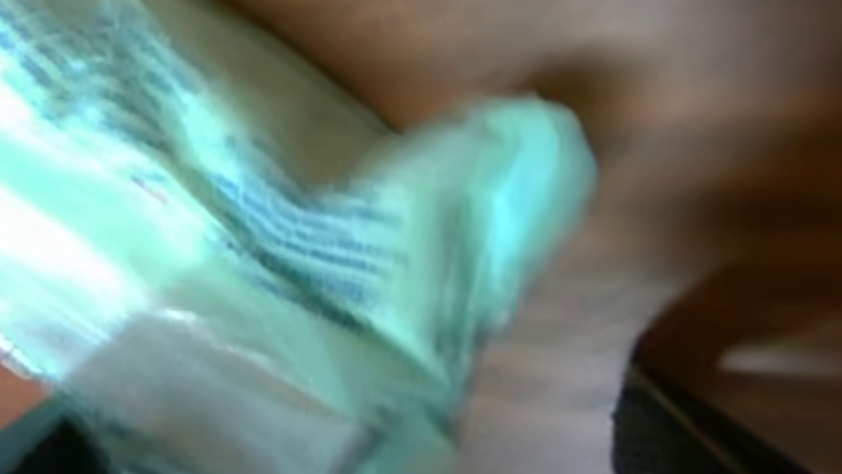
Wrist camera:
Query: Relative to the gripper, how far over to the left or right is the green packet located at [65, 164]?
Result: It's 0.036 metres left.
Query: In the gripper's frame of reference, is the green packet located at [65, 164] up or down from the jaws' axis, and how much?
Result: Around 0.033 metres up, I think.
